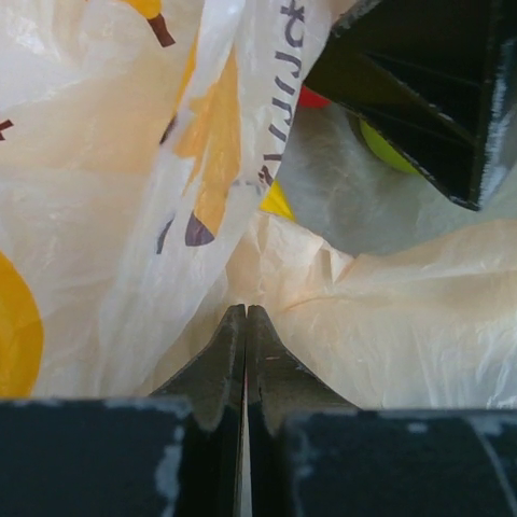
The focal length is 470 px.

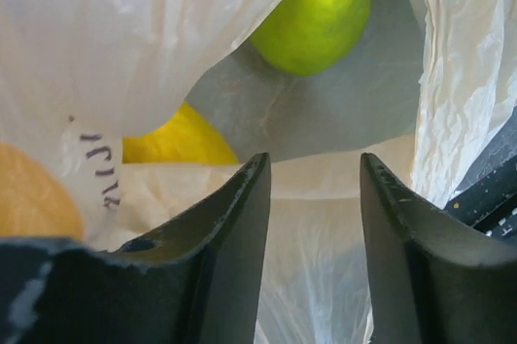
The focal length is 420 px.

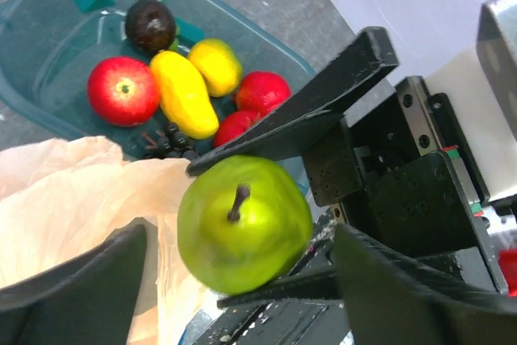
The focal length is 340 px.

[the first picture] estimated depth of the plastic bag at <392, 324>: 0.169 m
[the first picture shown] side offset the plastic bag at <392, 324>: Right 0.053 m
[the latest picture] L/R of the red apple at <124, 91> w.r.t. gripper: Left
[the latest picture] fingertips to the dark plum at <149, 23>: 0.357 m
